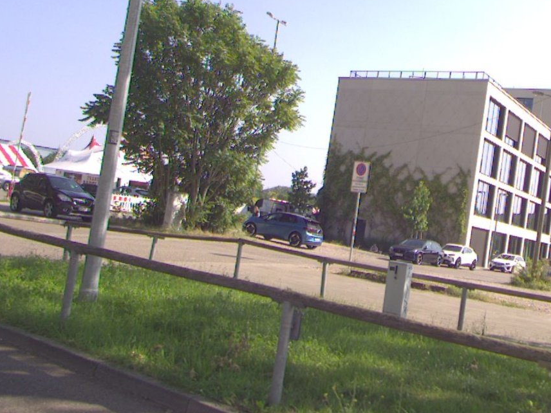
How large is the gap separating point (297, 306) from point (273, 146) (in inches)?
765

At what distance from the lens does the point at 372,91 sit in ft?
182

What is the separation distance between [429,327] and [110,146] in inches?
194

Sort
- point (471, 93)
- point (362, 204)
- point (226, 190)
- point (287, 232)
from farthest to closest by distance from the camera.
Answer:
point (362, 204) → point (471, 93) → point (287, 232) → point (226, 190)

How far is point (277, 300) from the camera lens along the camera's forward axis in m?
9.27

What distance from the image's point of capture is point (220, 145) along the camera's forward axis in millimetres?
26572

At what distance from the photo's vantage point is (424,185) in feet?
148

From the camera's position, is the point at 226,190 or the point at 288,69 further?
the point at 226,190

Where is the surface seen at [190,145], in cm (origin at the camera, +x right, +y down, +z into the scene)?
(-336, -242, 2685)

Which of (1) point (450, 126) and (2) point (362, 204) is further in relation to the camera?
(2) point (362, 204)

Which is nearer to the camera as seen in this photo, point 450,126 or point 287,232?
point 287,232

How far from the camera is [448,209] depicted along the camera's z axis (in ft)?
162

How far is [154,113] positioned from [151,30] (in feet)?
12.1

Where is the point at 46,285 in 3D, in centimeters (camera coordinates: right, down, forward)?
(-248, 83, 751)

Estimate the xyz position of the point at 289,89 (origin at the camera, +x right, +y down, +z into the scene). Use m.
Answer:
(0.65, -4.78, 27.13)

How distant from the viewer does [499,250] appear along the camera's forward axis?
184ft

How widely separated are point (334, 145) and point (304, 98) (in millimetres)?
30206

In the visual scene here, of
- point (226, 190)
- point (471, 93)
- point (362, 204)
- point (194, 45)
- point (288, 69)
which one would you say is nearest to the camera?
point (194, 45)

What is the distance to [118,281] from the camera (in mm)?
8546

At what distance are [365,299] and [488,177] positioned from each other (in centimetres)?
4200

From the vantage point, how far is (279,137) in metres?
27.5

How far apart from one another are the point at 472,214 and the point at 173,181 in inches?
1120

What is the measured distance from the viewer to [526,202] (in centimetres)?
5966
